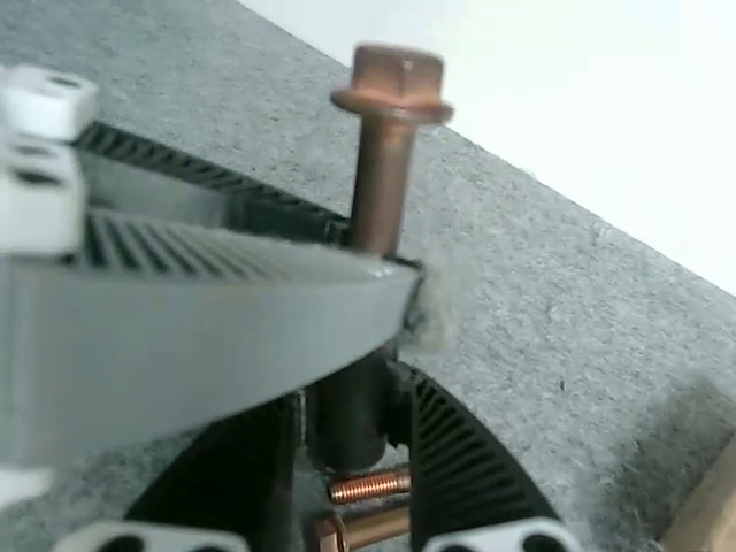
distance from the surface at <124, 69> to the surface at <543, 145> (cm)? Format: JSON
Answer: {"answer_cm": 35.2}
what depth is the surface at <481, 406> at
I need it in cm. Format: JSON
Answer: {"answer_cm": 25.7}
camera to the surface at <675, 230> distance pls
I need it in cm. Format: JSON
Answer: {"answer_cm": 42.0}
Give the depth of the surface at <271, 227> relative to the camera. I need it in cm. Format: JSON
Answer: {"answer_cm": 10.4}
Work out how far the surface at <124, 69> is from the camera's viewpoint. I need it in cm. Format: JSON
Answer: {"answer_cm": 41.3}
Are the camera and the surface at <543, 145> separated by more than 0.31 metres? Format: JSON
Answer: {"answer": true}
